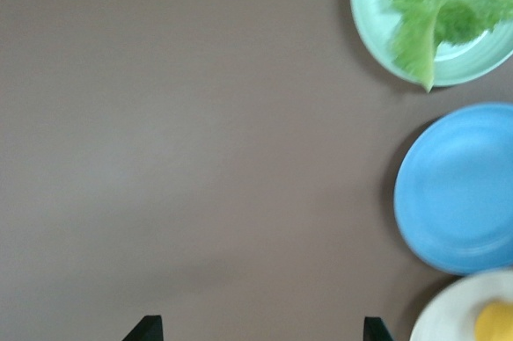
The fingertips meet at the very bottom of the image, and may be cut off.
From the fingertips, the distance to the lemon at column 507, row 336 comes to 38.1 cm.
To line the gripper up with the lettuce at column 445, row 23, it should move 18.1 cm to the right and 23.9 cm up.
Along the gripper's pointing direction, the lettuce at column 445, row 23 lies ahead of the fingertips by 21.6 cm.
